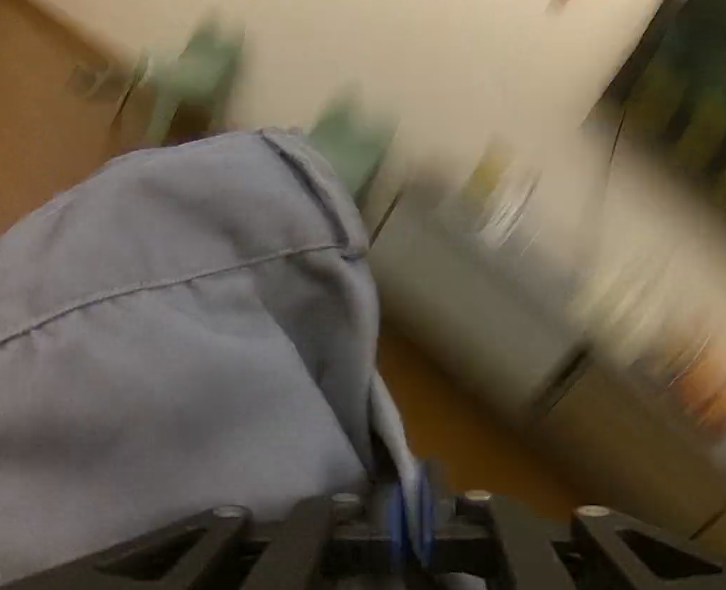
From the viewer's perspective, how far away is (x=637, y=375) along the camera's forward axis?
1177 millimetres

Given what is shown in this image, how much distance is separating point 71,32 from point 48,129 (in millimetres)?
1368

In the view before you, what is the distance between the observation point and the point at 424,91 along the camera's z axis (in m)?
1.67

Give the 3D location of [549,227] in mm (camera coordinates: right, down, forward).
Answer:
(557, -211, 1537)

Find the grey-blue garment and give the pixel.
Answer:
(143,325)

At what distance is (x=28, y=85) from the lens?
5.786ft

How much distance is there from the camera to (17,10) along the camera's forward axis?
2.43 metres

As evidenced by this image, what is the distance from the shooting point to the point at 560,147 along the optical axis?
149.4 cm

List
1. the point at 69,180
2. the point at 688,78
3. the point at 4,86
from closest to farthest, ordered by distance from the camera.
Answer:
the point at 688,78, the point at 69,180, the point at 4,86

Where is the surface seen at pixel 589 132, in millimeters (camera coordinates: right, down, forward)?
(658, -501, 1440)

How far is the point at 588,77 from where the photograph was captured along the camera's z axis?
1.41 m

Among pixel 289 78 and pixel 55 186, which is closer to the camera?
pixel 55 186

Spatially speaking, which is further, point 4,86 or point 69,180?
point 4,86

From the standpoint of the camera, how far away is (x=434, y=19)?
5.255ft

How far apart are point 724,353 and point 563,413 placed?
21.30 inches

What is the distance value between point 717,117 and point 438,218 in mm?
838

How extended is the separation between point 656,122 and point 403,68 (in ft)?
2.74

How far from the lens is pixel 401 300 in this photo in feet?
4.93
